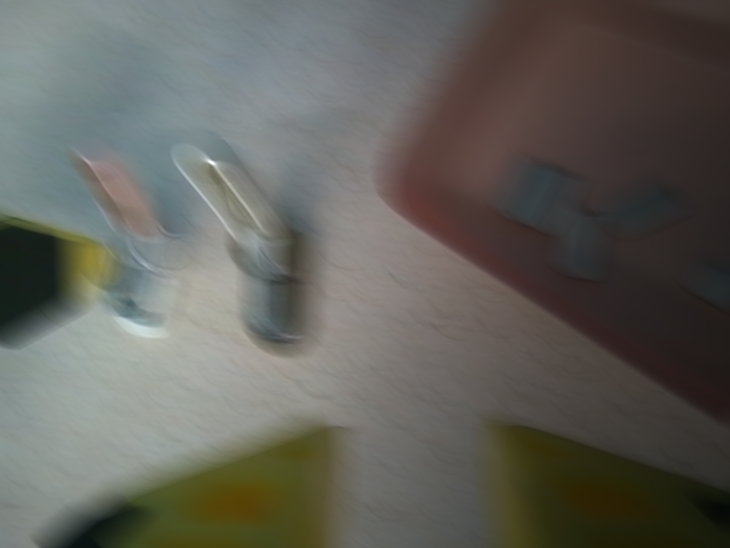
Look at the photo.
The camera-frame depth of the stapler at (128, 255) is 12.4 inches.
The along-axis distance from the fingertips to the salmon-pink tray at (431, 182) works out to 6.6 inches.
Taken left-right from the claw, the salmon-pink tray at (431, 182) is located 0.4 inches to the right.
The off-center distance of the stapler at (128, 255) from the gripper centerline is 6.8 inches to the left.
